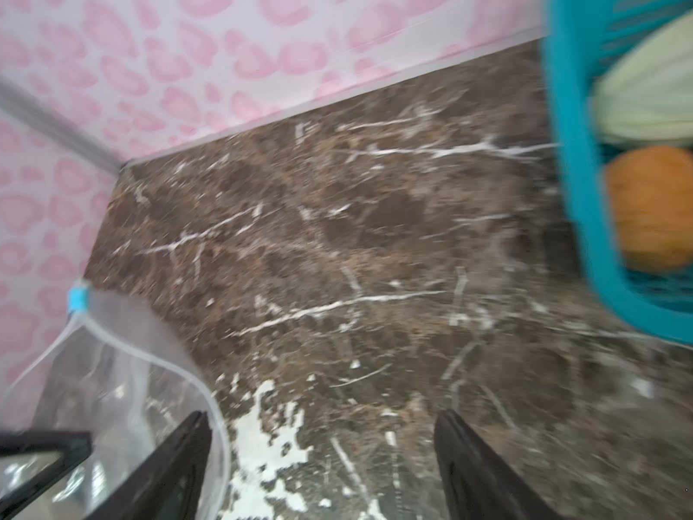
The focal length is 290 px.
Q1. Which is nearer to the camera, would you say: the point at <309, 217> or the point at <84, 203>?
A) the point at <309, 217> B) the point at <84, 203>
A1. A

Q2. Which is nearer to the camera, would you say: the point at <368, 164> or the point at <653, 112>?
A) the point at <653, 112> B) the point at <368, 164>
A2. A

Q3. Which is nearer to the camera, would you say: the point at <574, 323> or the point at <97, 31>?
A) the point at <574, 323> B) the point at <97, 31>
A3. A

